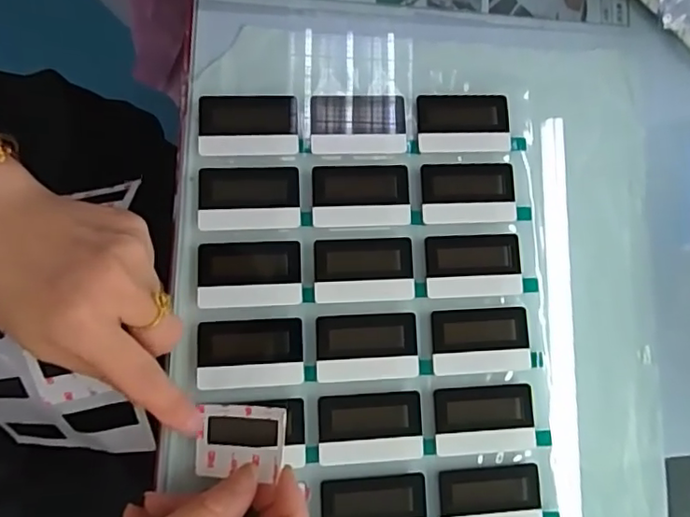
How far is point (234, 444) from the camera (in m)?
0.28
